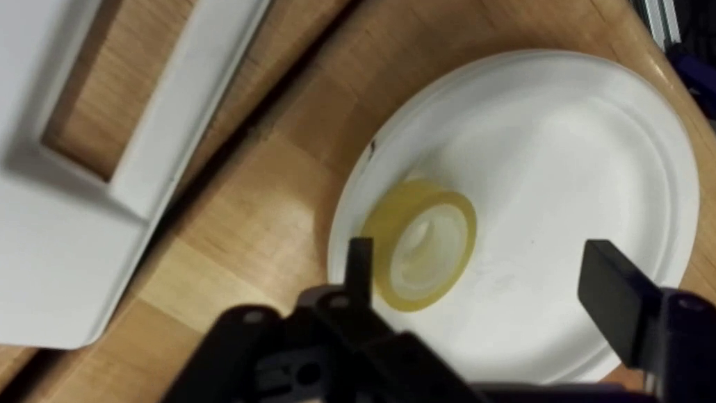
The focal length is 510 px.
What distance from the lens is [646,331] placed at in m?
0.123

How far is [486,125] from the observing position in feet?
0.588

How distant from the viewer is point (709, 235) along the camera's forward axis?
0.244m

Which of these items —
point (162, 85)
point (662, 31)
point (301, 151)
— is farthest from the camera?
point (662, 31)

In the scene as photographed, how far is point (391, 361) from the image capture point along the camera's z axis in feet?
0.298

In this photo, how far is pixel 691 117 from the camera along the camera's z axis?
0.711 ft

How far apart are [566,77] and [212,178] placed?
129 mm

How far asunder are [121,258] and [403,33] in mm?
120

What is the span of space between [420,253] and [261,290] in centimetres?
6.3

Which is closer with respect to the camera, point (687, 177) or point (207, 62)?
point (207, 62)

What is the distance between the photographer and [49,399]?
0.194m

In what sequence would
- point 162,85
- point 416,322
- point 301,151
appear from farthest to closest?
1. point 416,322
2. point 301,151
3. point 162,85

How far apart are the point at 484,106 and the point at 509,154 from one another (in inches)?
1.08

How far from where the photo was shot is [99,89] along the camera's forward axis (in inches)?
6.38

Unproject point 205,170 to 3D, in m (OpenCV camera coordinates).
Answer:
(-0.054, -0.011, 0.187)

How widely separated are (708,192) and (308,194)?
190mm

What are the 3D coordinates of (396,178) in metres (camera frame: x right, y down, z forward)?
(0.013, -0.008, 0.174)

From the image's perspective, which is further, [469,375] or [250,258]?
[469,375]

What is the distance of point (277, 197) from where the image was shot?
7.38 inches

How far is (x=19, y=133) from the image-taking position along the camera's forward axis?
0.142 metres

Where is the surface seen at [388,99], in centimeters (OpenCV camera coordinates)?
(1.1, -3.7, 18.4)

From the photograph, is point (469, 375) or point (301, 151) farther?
point (469, 375)

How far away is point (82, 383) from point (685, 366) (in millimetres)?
196
